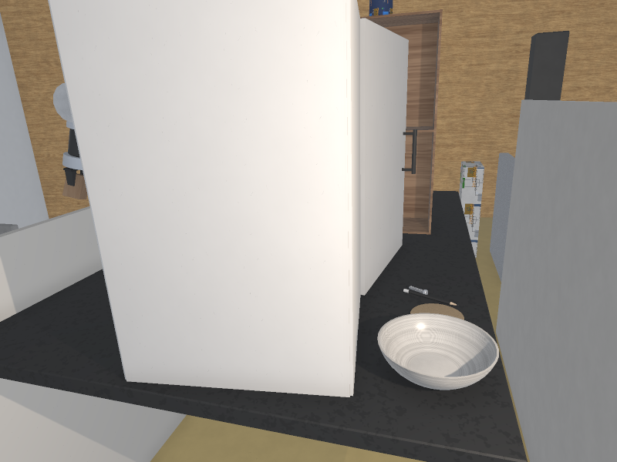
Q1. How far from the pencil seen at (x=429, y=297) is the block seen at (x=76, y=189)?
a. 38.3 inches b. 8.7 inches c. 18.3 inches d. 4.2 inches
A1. a. 38.3 inches

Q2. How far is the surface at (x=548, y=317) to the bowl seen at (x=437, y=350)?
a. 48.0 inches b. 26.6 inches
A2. b. 26.6 inches

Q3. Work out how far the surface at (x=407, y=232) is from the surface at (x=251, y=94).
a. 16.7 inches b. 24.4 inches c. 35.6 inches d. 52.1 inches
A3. c. 35.6 inches

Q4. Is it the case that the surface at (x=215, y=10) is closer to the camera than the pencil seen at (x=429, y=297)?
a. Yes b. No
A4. a. Yes

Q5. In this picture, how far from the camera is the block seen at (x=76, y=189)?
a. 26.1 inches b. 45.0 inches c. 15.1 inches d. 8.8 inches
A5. b. 45.0 inches

